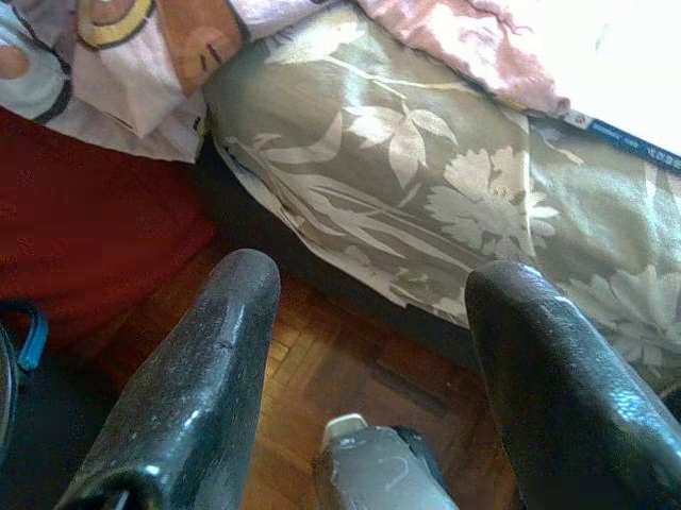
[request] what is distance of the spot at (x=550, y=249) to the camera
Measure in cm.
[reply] 31.0cm.
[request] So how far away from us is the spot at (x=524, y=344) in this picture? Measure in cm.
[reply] 7.3cm.
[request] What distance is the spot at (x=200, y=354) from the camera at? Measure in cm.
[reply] 6.2cm.
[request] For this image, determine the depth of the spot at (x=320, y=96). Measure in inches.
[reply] 12.9in.
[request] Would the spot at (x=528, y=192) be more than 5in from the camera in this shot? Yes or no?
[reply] Yes.
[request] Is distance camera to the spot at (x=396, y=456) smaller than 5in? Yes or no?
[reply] No.
